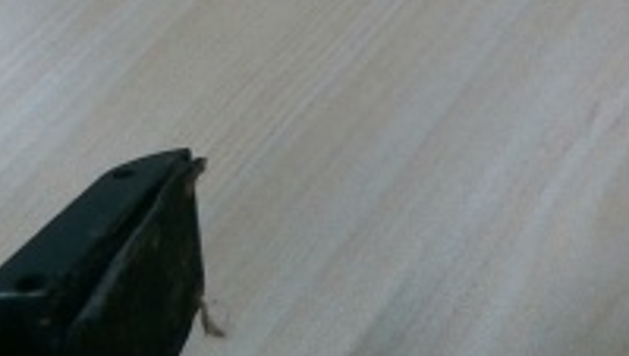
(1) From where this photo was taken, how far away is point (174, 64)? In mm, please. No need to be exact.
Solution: I'd say 182mm.
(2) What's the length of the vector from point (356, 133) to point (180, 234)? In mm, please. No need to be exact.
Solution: Approximately 68mm.
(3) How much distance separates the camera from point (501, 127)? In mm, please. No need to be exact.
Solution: It's about 144mm away.
